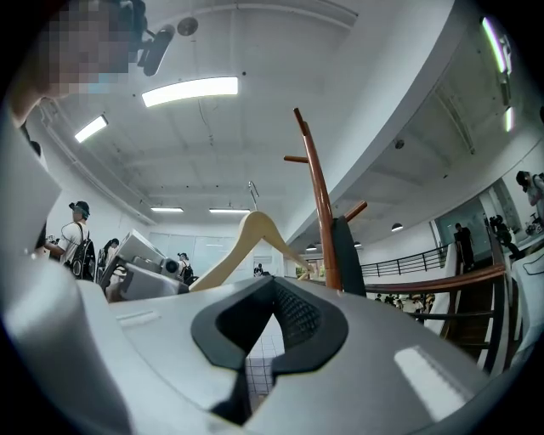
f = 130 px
From where the picture was taken, pixel <187, 182> is about 12 ft away.
The camera is separated from pixel <291, 219> by 12 ft.
The segment joining pixel <199, 226> and pixel <298, 311> has a length of 17 ft.
From the camera's viewpoint, the farther of pixel <298, 311> and pixel <372, 201> is pixel <372, 201>.
Pixel <205, 211> appears at a camera distance of 16 ft.
